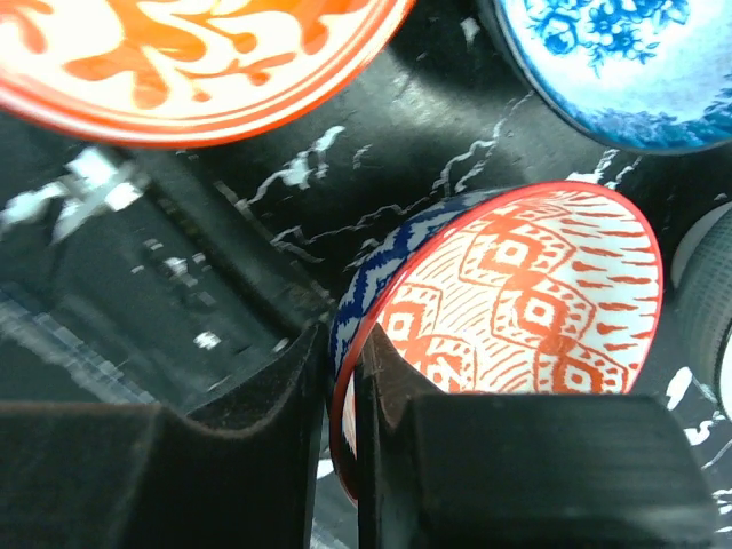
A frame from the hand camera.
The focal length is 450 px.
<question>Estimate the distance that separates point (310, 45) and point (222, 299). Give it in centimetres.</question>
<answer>10.5</answer>
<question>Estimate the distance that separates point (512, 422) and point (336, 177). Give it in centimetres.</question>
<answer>13.6</answer>
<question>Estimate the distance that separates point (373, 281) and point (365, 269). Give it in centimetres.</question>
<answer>1.2</answer>
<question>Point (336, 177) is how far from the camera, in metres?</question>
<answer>0.159</answer>
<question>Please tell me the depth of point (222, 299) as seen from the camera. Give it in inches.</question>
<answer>6.9</answer>
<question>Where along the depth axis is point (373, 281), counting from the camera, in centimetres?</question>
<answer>11.7</answer>
